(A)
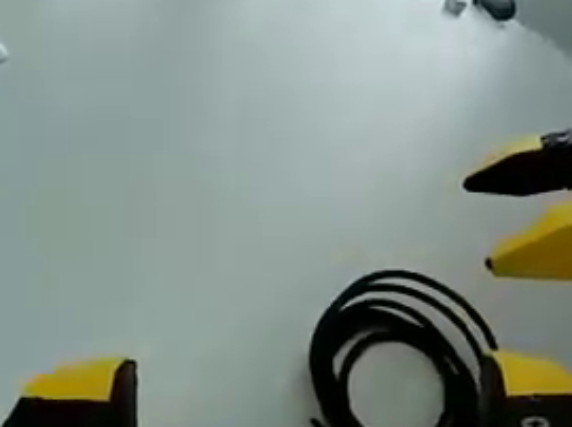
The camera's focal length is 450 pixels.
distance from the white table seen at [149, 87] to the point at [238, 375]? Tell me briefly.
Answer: ~231 mm
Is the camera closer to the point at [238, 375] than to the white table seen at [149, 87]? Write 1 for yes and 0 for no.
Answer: 1
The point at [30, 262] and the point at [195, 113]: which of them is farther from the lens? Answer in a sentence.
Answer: The point at [195, 113] is further.
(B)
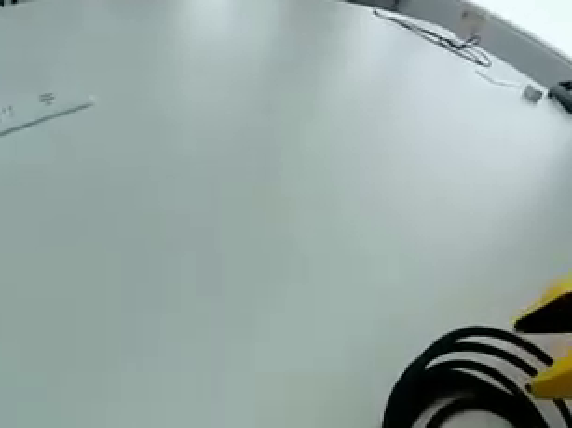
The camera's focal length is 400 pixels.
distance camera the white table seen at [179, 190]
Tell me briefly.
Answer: Approximately 231 mm.
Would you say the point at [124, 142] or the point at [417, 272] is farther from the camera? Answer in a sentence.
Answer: The point at [124, 142] is further.
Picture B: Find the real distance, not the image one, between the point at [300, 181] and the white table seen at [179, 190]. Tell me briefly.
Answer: Just about 82 mm.
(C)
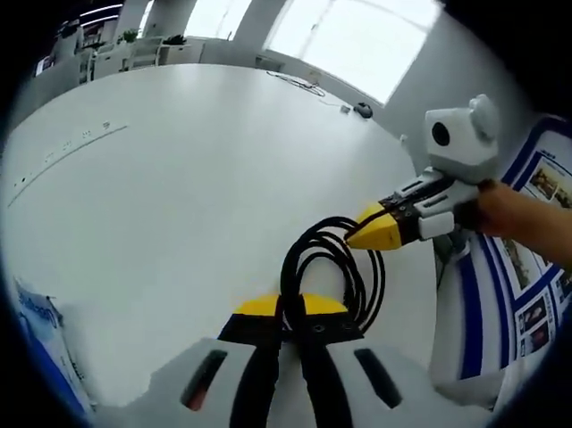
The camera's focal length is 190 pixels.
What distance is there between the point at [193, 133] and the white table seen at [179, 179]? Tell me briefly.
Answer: roughly 109 mm
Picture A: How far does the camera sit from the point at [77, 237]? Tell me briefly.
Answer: 216 mm or so.
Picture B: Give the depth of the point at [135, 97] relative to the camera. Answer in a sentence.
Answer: Its depth is about 312 mm.
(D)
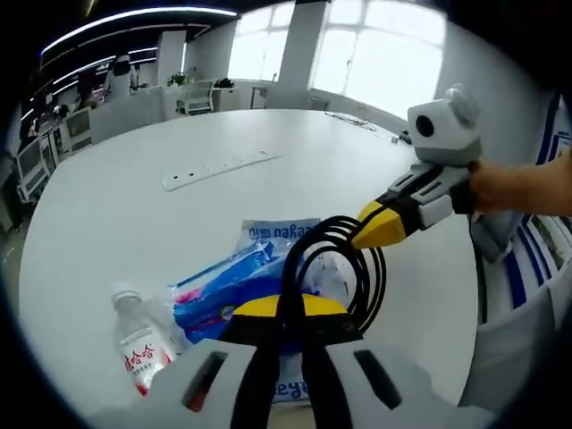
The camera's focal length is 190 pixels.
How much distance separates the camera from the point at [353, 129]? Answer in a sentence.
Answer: That's 1017 mm.
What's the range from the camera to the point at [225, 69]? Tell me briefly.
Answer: About 3272 mm.
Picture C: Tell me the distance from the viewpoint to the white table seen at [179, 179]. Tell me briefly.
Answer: 176 mm from the camera.
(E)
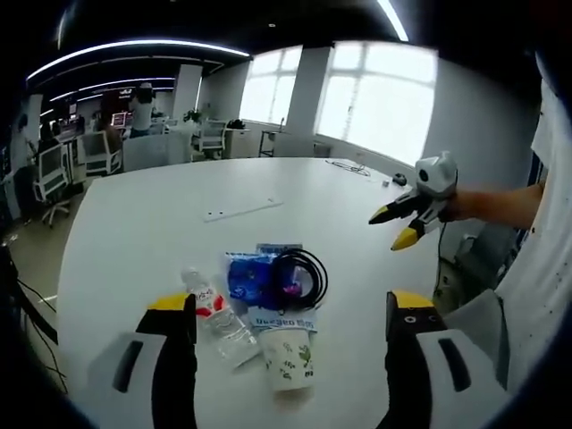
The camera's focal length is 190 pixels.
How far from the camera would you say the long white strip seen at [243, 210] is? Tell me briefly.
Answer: Approximately 563 mm.
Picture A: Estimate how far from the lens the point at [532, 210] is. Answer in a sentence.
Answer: It's about 393 mm away.
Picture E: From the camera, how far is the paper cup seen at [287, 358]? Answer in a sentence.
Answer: It's about 165 mm away.
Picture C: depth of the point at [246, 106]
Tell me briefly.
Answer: Estimated at 387 mm.
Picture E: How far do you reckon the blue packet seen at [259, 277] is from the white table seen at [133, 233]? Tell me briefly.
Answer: Roughly 350 mm.
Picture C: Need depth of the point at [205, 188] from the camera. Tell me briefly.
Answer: 184 mm from the camera.
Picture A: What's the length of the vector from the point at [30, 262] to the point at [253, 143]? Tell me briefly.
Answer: Best guess: 180 mm.
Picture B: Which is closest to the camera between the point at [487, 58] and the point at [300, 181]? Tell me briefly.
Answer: Should be the point at [300, 181].
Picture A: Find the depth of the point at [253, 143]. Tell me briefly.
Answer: Depth: 321 mm.
